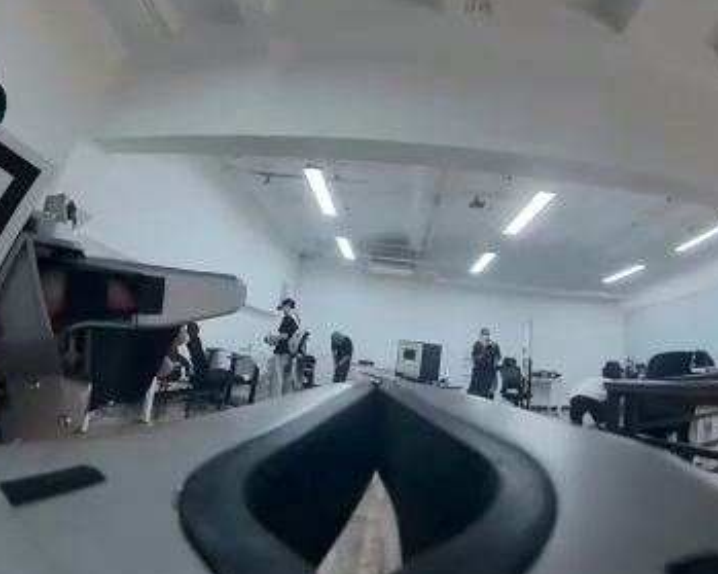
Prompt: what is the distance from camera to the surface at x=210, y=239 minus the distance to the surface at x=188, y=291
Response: My estimate is 3.56m.

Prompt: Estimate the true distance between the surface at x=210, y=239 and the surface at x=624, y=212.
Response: It's about 5.92m.

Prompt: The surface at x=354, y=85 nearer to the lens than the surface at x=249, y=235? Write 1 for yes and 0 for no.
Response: 1

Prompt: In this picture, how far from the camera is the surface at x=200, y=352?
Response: Somewhere near 3.63m.

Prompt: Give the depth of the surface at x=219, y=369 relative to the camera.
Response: I'd estimate 3.88m.

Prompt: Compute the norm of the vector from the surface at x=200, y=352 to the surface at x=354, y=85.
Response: ~3.44m

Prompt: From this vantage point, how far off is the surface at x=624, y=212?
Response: Around 3.68m.

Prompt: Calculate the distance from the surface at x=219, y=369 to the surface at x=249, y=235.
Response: Straight line: 1.96m.

